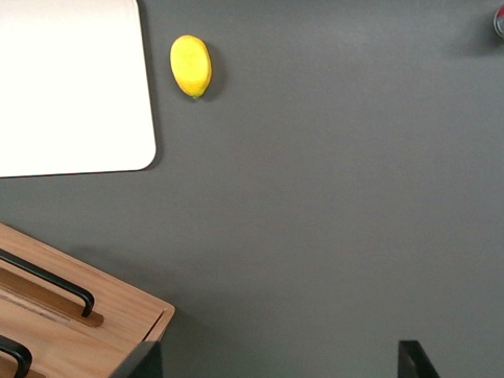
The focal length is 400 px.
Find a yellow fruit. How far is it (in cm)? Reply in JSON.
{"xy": [190, 61], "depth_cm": 57.3}
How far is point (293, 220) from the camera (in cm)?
66.4
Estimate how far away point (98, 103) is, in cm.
61.1
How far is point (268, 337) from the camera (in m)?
0.709
